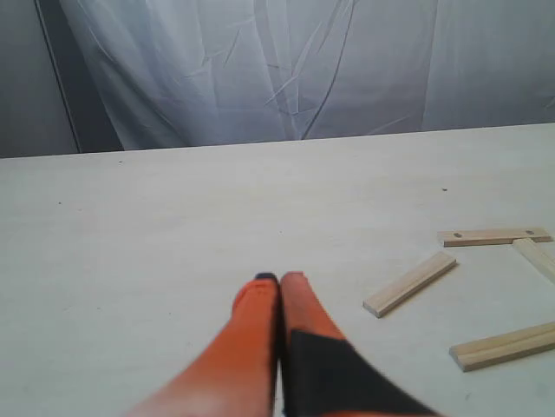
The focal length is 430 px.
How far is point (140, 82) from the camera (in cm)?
83.8
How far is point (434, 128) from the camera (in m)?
0.84
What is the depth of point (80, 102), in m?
0.92
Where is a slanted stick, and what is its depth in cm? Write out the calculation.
Pixel: (410, 284)
Edges: (404, 274), (416, 292)
Size in the image = √((416 - 404)² + (292 - 274)²) = 22 px
Physical size ≈ 1.9 cm
Distance = focal length · physical size / size in the image = 430 · 1.9 / 22 = 37.1 cm
